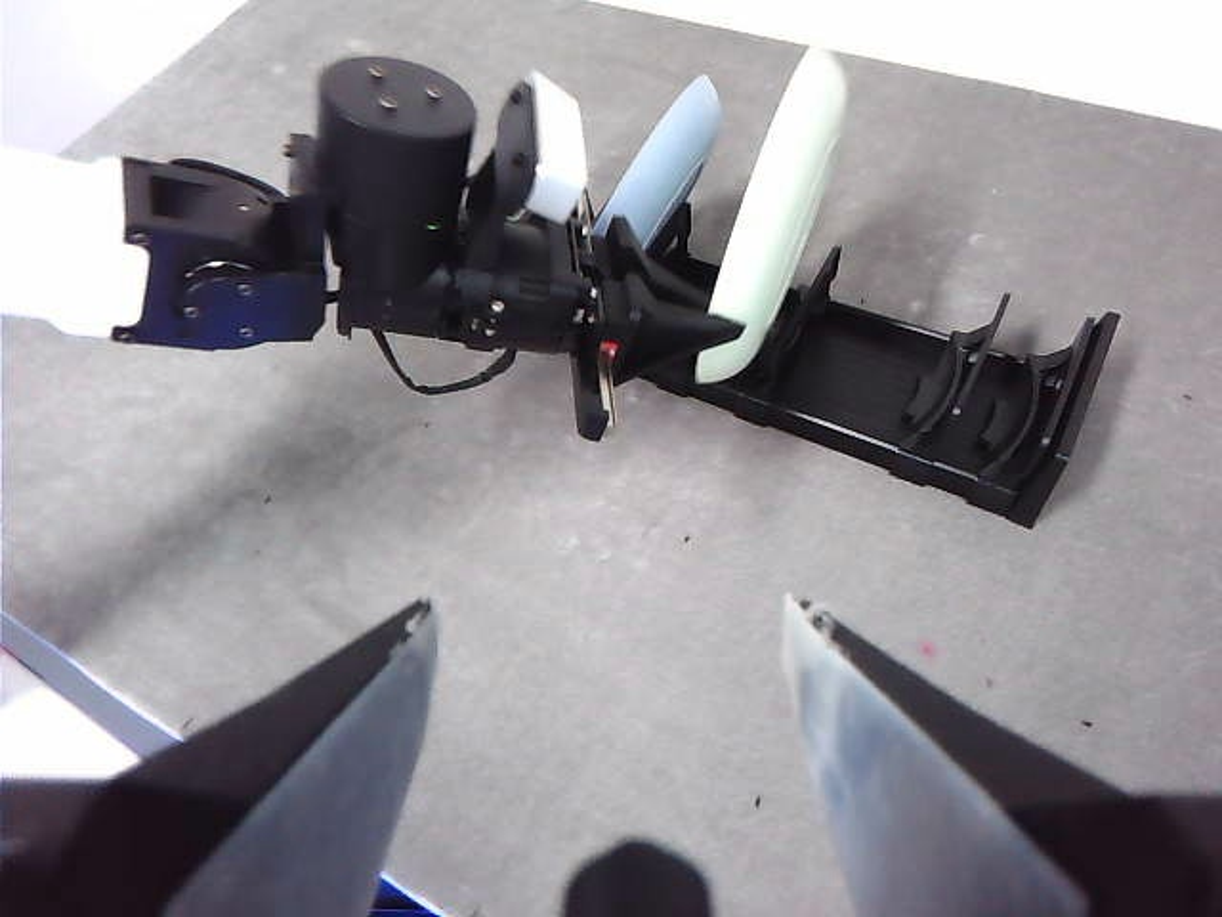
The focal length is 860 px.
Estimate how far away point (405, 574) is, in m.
0.568
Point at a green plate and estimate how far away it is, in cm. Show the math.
Location: (781, 193)
Edges: (722, 379), (830, 54)
Size in the image = sqrt((830 - 722)^2 + (379 - 54)^2) = 342 px
Real size ≈ 17.7 cm
Depth = focal length * real size / size in the image = 860 * 17.7 / 342 = 44.5 cm
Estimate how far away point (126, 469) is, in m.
0.639
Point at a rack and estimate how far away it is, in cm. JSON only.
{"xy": [915, 411], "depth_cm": 57.2}
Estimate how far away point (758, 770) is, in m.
0.479
